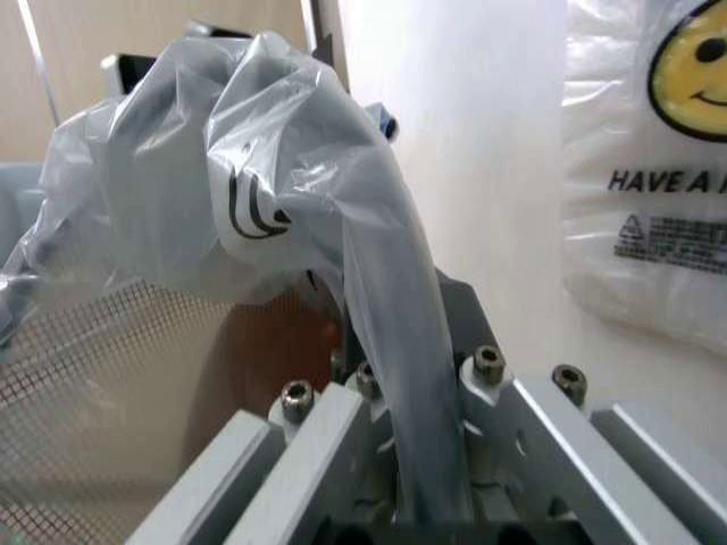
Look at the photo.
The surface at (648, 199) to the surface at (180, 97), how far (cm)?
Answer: 39.8 cm
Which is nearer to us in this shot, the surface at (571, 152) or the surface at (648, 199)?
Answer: the surface at (648, 199)
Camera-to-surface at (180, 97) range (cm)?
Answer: 13.1 cm
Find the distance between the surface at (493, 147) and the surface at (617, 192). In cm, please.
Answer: 19.9 cm
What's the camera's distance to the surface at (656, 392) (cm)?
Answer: 39.2 cm
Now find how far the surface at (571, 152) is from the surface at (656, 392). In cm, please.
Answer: 21.3 cm
